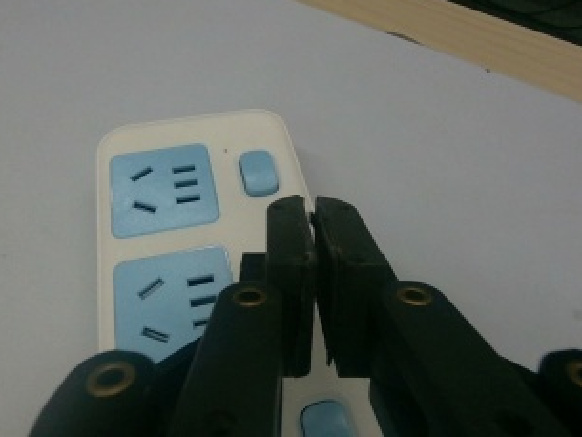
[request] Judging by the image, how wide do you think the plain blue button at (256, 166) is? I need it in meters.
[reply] 0.011 m
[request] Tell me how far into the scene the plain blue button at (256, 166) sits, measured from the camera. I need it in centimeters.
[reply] 14.5 cm
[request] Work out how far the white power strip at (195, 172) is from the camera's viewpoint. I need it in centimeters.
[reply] 14.4 cm
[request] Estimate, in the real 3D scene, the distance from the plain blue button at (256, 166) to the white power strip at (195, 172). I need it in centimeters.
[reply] 2.1 cm
